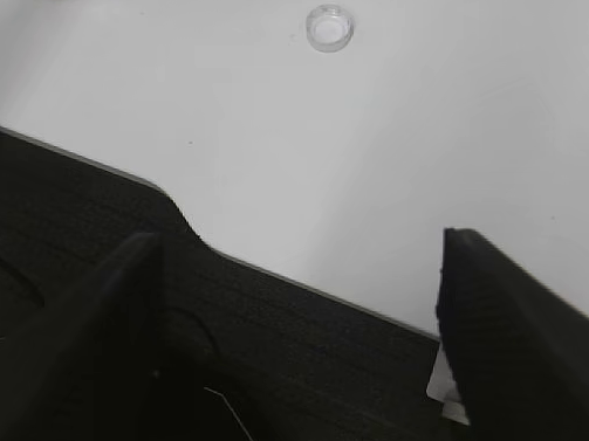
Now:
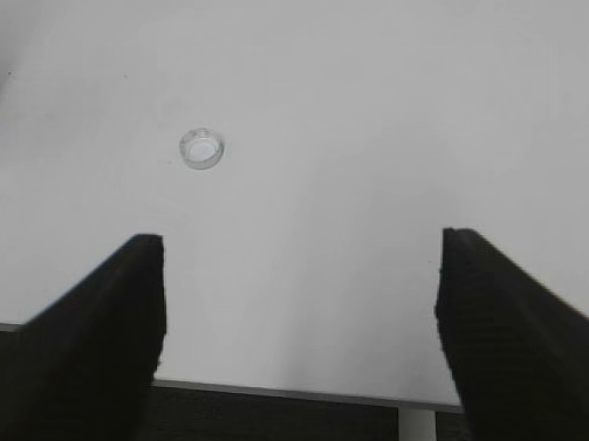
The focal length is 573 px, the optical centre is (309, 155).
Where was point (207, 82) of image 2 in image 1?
out of view
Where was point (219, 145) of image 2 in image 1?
[349, 29]
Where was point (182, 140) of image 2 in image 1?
[310, 14]
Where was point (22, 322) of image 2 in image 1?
[121, 168]
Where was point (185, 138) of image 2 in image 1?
[314, 12]
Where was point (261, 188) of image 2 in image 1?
[383, 90]
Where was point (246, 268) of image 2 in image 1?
[348, 173]
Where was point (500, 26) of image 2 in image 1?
out of view
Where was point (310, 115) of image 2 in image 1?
[458, 16]
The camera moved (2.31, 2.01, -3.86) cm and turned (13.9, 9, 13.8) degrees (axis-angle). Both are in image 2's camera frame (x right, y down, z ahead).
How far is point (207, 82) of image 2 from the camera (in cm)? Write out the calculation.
Match in image 1: out of view, so can't triangulate
Depth by eye ≈ 46.5 cm
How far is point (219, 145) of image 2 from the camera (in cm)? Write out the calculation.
Match in image 1: (349, 29)
Lens distortion: small
Corrected for the turn = (349, 29) rotated by (-13.9, -9, -13.8) degrees = (245, 174)
Parallax in y = 174 - 145 = 29 px
Pixels from centre = 174 - 155 = 19 px
Depth = (focal length * move down - pixels from centre * move ahead) / parallax = (573 * 2.01 - 19 * (-3.86)) / 29 = (1151.73 - (-73.34)) / 29 = 1225.07 / 29 = 42.2 cm
